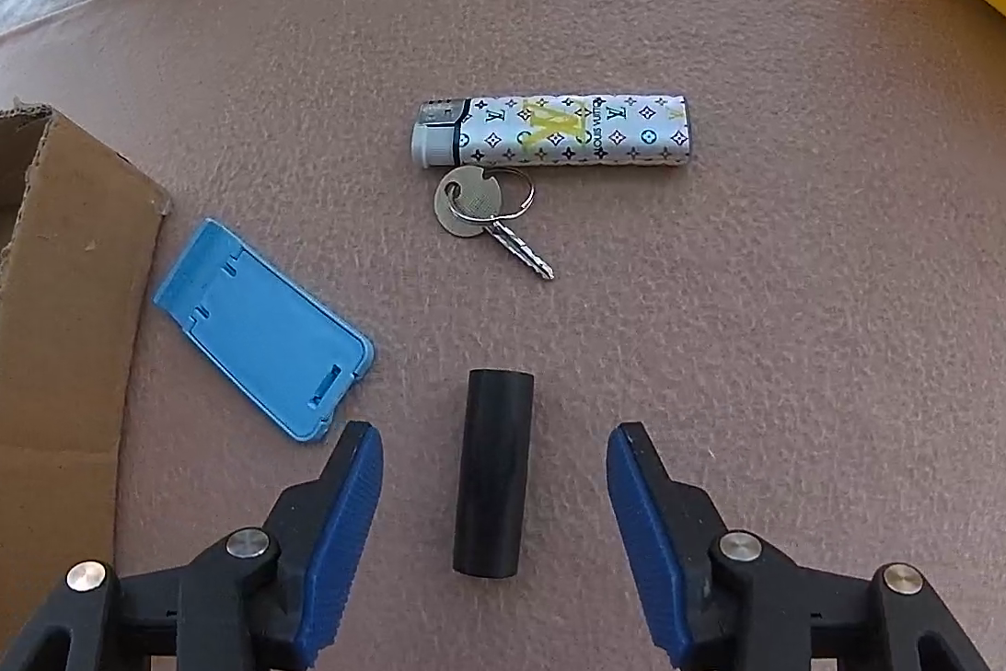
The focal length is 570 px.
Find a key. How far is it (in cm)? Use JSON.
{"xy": [467, 191], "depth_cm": 16.2}
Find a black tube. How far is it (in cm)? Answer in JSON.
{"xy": [497, 411], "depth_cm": 13.4}
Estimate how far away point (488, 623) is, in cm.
13.2
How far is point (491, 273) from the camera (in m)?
0.159
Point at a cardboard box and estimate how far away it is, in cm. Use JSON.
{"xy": [37, 258], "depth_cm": 12.4}
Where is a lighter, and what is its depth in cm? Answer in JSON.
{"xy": [543, 129], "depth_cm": 15.7}
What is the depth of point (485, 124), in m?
0.161
